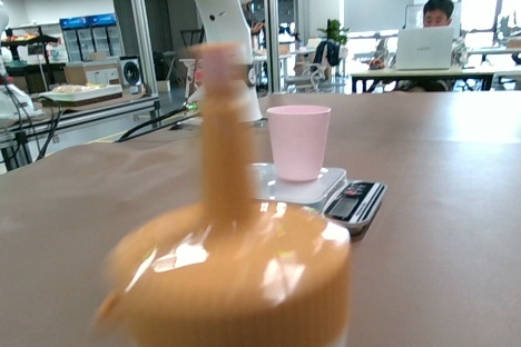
How much is the width of the pink cup at column 296, row 127? I need it in inches.
Answer: 2.6
What distance separates the pink cup at column 296, row 127 from the camera? I need it in inches.
Answer: 19.4
